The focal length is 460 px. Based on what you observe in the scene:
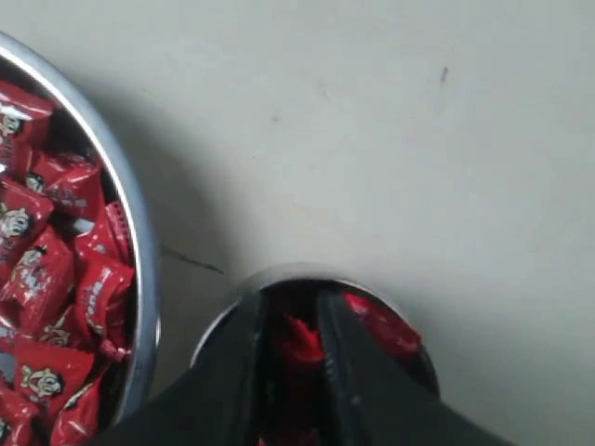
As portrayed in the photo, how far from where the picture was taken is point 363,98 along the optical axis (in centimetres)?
21.4

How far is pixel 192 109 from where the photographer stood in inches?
8.24

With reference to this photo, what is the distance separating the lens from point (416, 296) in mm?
202

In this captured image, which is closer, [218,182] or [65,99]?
[65,99]

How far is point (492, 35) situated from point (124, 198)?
0.600 ft

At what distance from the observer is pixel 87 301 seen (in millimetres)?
169

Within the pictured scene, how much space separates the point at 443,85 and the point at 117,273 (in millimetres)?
164

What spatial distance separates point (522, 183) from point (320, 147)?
0.309 feet

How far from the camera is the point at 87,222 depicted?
19.5cm

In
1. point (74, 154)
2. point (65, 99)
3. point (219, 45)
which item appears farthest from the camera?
point (219, 45)

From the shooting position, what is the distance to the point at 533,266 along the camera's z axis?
20.6cm

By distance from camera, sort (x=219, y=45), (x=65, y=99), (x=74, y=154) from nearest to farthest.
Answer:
(x=65, y=99) → (x=74, y=154) → (x=219, y=45)

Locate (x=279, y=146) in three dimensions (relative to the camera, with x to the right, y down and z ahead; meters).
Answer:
(-0.008, -0.026, 0.209)

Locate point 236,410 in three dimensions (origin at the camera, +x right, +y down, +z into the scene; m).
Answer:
(-0.009, 0.030, 0.067)

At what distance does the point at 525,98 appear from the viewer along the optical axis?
0.713 ft

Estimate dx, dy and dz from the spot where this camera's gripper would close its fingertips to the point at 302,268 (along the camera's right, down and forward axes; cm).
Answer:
(0.3, -0.4, 8.0)

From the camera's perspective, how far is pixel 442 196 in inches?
8.22

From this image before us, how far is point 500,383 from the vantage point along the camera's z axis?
19.8 cm

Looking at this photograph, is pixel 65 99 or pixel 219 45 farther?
pixel 219 45

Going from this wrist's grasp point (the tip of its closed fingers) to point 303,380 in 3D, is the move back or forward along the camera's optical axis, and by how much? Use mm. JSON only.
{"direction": "back", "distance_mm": 23}

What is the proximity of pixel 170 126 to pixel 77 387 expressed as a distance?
112mm

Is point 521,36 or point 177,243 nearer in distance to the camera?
point 177,243

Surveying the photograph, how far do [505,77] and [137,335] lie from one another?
0.640 ft

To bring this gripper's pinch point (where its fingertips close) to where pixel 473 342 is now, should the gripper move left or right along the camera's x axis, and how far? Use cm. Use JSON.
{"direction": "right", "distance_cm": 7.7}

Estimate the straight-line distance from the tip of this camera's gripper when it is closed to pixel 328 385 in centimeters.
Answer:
2.8

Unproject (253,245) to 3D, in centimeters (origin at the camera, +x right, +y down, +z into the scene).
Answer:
(-1.9, 1.8, 20.2)

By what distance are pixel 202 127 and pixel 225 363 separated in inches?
5.69
